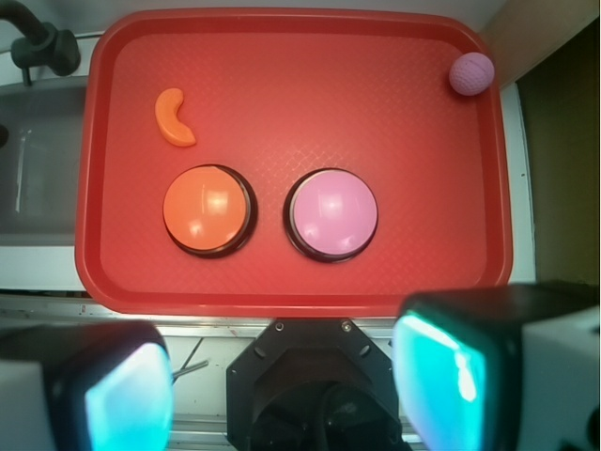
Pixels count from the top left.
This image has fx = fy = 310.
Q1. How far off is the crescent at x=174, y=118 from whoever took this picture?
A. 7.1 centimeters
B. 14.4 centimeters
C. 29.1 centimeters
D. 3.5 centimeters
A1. C.

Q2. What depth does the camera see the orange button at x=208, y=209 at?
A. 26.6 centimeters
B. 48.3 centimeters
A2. A.

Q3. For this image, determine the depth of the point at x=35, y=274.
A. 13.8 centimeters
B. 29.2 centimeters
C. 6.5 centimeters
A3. B.

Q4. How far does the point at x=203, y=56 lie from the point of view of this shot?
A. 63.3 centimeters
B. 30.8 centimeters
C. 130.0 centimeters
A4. B.

